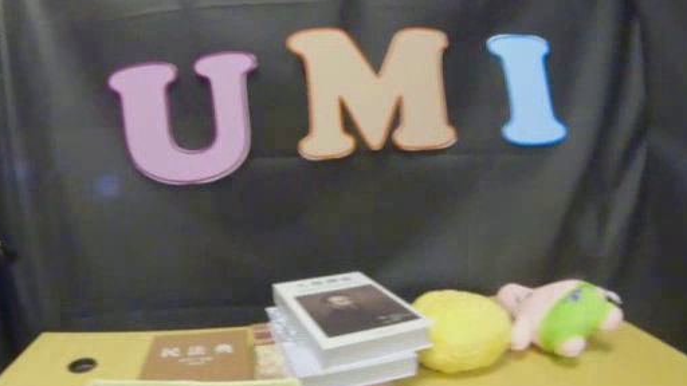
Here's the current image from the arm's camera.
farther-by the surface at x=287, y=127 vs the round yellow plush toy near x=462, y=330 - 0.347 meters
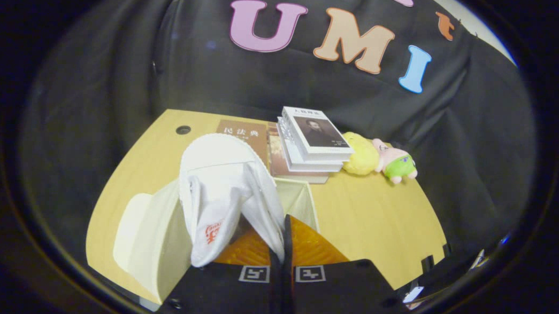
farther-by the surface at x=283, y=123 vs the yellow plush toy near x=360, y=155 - 0.086 meters
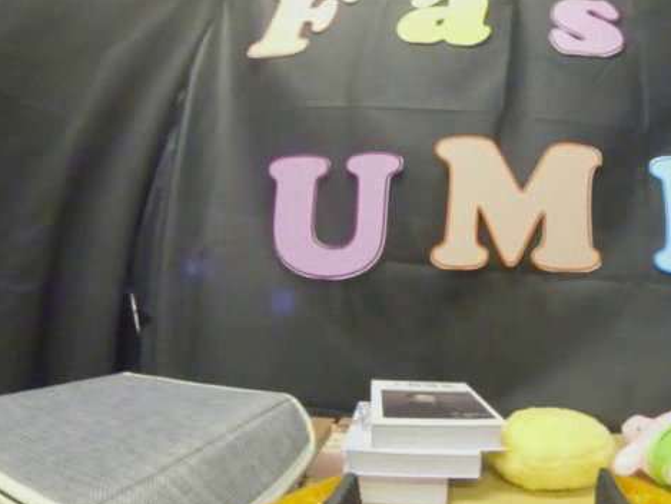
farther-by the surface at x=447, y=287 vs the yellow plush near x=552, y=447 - 0.495 meters
